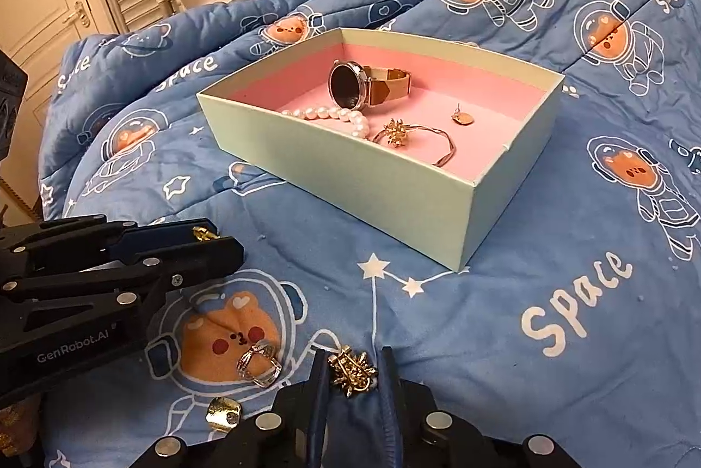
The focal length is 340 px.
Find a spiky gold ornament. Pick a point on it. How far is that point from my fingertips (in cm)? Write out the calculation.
Where the fingertips would meet: pixel (358, 364), depth ≈ 12.9 cm
Spiky gold ornament: pixel (354, 375), depth ≈ 11.7 cm
Ahead = object depth − fingertip depth = 11.7 − 12.9 = -1.2 cm
Right of the fingertips ≈ -0.2 cm
Down from the fingertips ≈ 0.1 cm
Total distance = √(ahead² + right² + down²) = √((-1.2)² + (-0.2)² + 0.1²) = 1.2 cm
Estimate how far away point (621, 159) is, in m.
0.170
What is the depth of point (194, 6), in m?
0.806
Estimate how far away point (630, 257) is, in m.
0.127
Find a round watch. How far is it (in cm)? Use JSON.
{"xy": [351, 87], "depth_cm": 20.9}
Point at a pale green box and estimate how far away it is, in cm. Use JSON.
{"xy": [356, 172], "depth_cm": 13.7}
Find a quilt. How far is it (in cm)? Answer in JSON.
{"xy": [574, 286], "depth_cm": 12.5}
